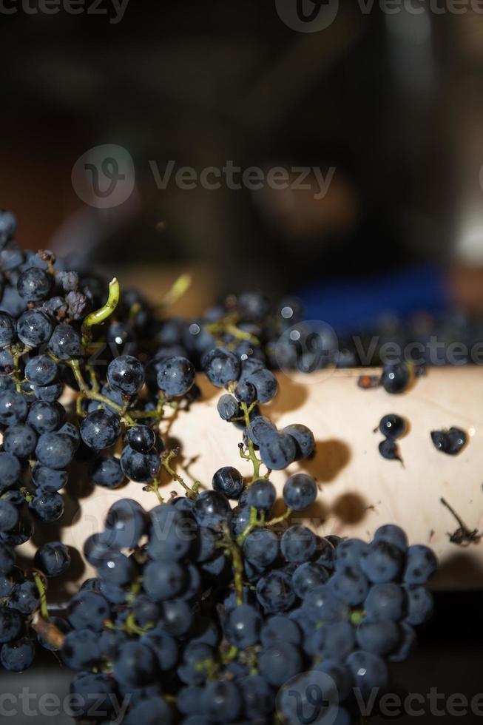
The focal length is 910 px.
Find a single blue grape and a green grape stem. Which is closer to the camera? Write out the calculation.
Single blue grape: at (125, 524), depth ~ 26.7 cm
Green grape stem: at (101, 312), depth ~ 30.1 cm
Comparison: 26.7 < 30.1
Closer to the camera: single blue grape
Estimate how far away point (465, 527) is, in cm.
32.3
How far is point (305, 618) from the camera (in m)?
0.276
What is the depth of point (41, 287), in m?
0.297
